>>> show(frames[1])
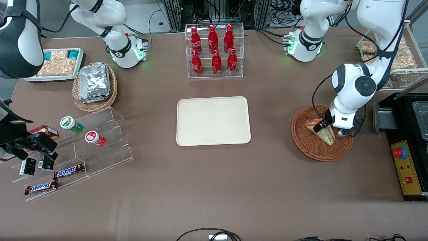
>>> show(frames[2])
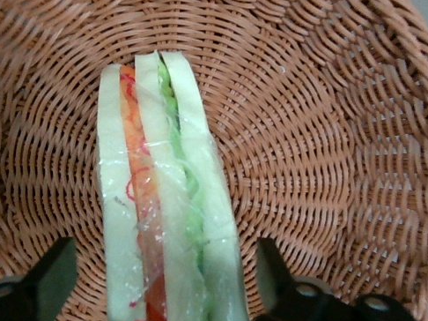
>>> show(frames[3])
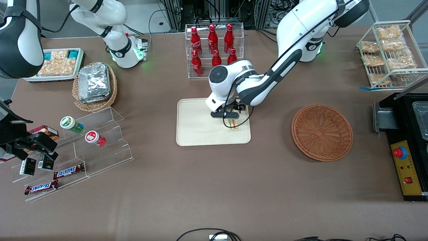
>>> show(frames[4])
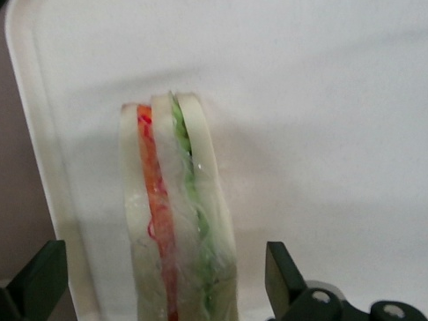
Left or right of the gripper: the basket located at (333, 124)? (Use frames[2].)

right

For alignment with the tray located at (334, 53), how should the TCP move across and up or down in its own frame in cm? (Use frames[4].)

right 9, up 9

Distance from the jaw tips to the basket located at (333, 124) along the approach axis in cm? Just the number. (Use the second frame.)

5

